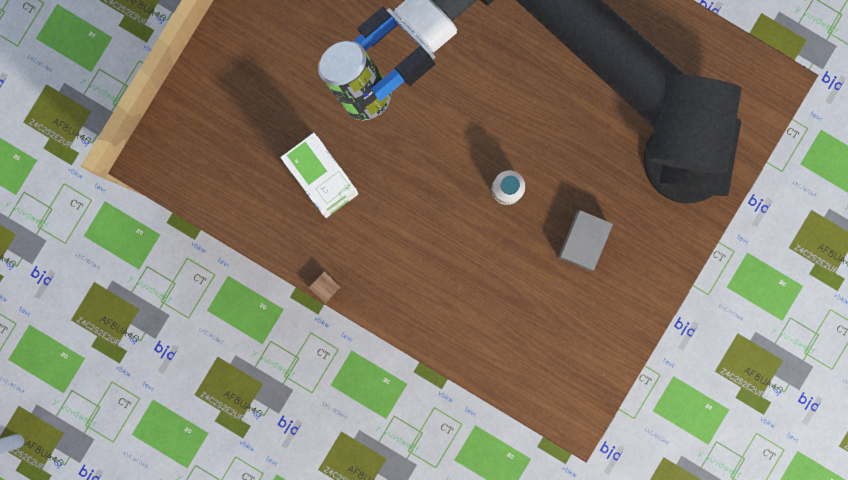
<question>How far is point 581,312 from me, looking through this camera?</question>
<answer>Approx. 3.39 m</answer>
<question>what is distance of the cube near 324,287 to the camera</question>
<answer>Approx. 3.35 m</answer>
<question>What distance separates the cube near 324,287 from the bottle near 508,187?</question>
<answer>Approx. 0.34 m</answer>
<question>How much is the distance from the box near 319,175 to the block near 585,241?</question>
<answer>Approx. 0.44 m</answer>
